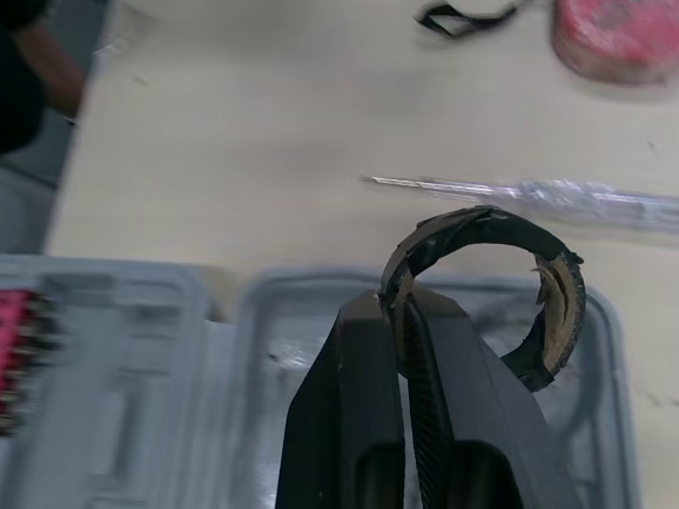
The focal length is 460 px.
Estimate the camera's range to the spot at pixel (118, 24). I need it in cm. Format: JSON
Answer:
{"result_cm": 22.8}
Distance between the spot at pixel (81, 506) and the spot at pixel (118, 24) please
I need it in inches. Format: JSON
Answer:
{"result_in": 8.4}
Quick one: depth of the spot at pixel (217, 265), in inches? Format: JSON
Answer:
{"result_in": 7.1}
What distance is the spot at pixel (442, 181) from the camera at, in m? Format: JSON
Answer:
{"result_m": 0.186}
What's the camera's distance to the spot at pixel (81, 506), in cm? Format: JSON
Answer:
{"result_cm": 14.9}
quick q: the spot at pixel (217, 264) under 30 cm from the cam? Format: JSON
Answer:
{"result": true}
